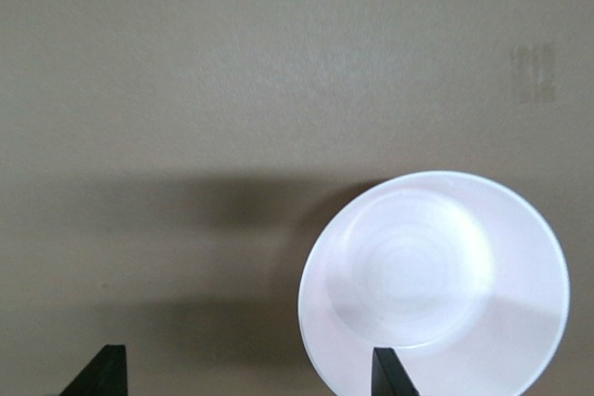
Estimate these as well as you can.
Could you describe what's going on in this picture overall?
A round white bowl sits on a plain grey-brown surface, seen from above. Two dark gripper tips poke in at the bottom edge, one of them overlapping the bowl. Soft, dark shadows stretch across the surface to the left.
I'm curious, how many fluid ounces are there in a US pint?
16 fluid ounces
Camera view: the point located at [435, 291] left or right of the gripper? Tell me briefly.
Right for the point located at [435, 291].
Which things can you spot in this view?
White bowl, two dark gripper tips, grey-brown surface
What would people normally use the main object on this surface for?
Holding or serving food
Tell me whether the jaws would still fall short of the point located at [435, 291] once pushed 4 centimetres along their axis. Yes or no?
Yes.
